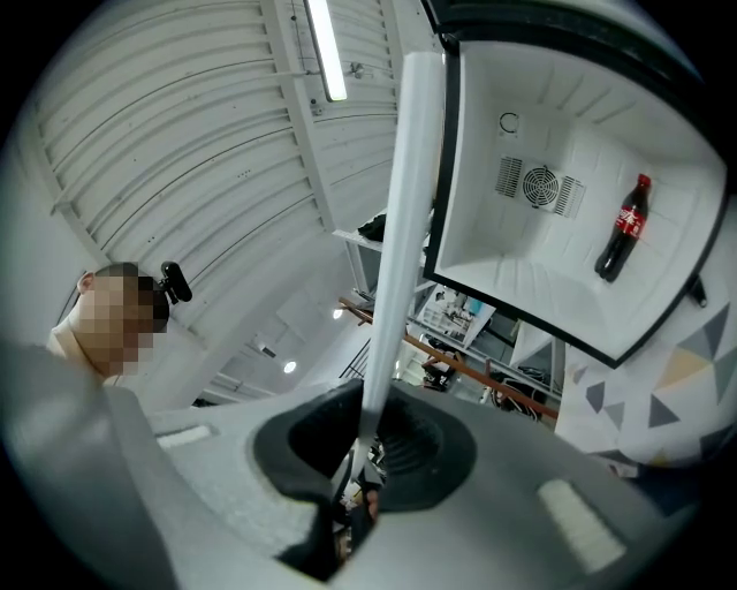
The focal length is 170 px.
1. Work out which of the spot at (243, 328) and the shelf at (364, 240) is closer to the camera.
the shelf at (364, 240)
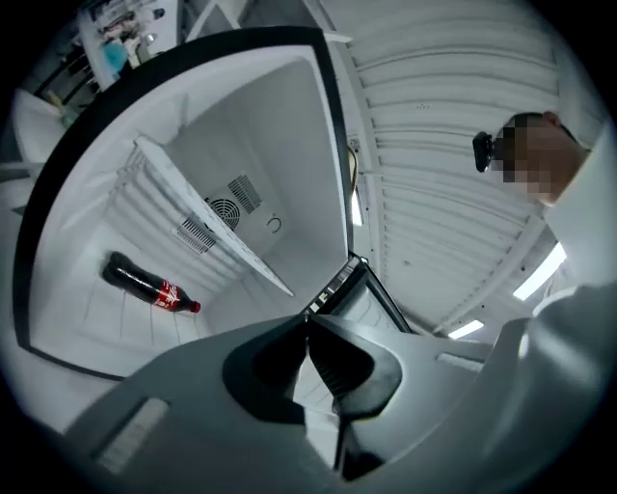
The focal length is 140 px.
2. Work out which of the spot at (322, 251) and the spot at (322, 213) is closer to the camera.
the spot at (322, 213)
